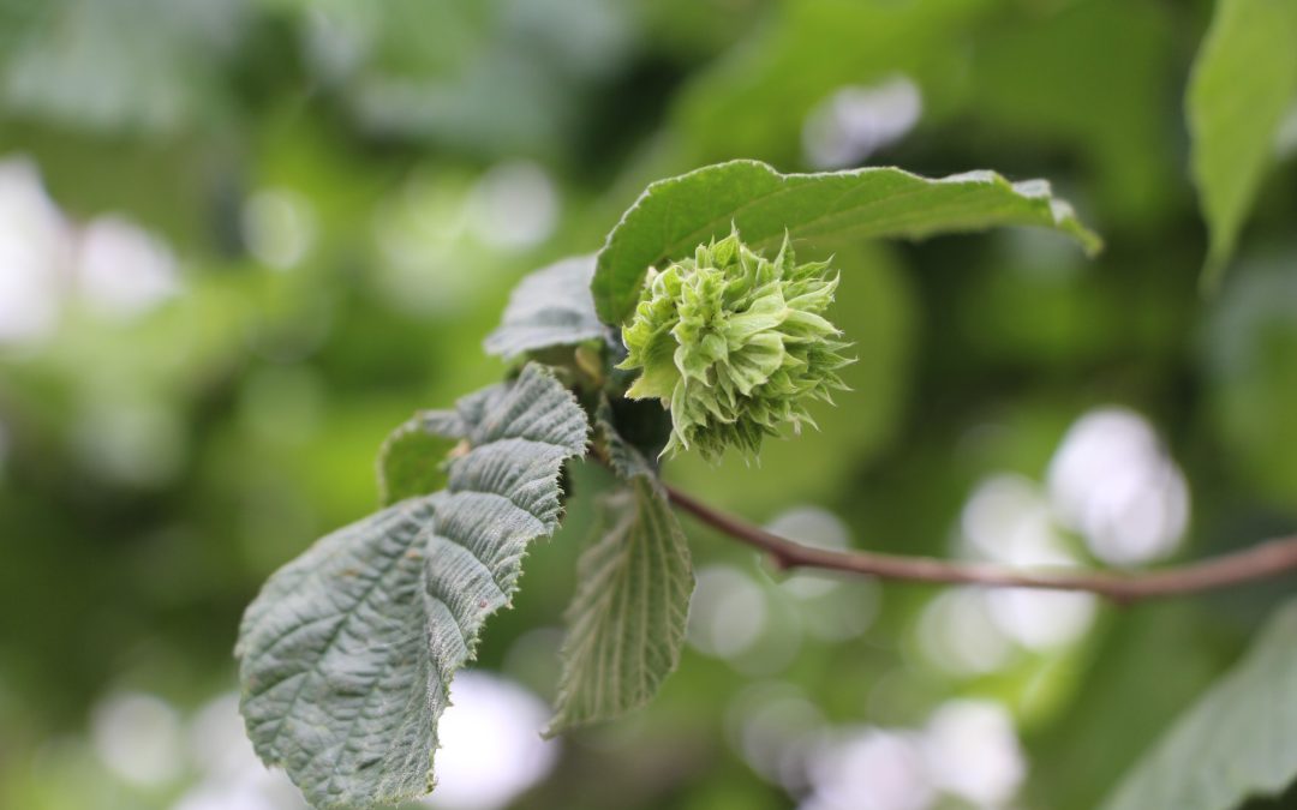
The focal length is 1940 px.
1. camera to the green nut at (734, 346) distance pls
30.1 centimetres.
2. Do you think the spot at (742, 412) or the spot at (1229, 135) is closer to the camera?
The spot at (742, 412).
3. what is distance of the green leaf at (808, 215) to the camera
32.6 centimetres.
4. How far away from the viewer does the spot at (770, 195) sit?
32.0 centimetres.
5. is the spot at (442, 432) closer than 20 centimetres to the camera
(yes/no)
No.
